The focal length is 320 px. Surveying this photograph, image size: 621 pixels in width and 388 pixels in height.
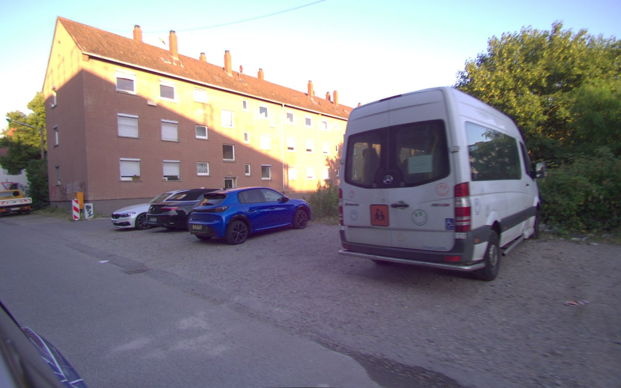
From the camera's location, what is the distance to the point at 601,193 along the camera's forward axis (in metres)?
7.27

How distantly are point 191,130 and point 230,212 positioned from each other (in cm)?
1799

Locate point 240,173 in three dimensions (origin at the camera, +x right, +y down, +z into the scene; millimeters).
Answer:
(-5574, -1645, 27499)

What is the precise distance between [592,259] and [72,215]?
22735mm

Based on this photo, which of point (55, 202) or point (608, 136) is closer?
point (608, 136)

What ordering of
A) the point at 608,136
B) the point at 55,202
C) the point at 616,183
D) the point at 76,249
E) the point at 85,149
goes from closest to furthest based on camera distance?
the point at 616,183 → the point at 76,249 → the point at 608,136 → the point at 85,149 → the point at 55,202

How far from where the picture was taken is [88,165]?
62.6ft

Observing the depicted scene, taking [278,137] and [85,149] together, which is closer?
[85,149]

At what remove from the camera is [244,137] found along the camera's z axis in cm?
2831

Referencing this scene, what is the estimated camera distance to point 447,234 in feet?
12.6

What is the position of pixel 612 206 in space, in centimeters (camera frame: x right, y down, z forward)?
(703, 31, 739)

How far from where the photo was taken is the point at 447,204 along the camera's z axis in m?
3.85

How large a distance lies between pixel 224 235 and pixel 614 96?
51.2ft

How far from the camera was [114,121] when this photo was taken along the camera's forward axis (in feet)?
66.2

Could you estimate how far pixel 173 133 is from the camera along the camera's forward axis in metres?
23.2

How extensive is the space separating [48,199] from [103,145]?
10.4 meters

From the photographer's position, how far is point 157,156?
22.3m

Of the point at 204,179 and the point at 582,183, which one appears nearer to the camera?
the point at 582,183

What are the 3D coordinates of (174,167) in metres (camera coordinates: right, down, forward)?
(-9.44, -1.77, 23.18)

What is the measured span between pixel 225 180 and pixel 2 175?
47249mm

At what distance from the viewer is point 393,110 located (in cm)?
435

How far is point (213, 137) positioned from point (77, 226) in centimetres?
1207

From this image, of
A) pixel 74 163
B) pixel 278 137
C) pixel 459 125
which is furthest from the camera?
pixel 278 137
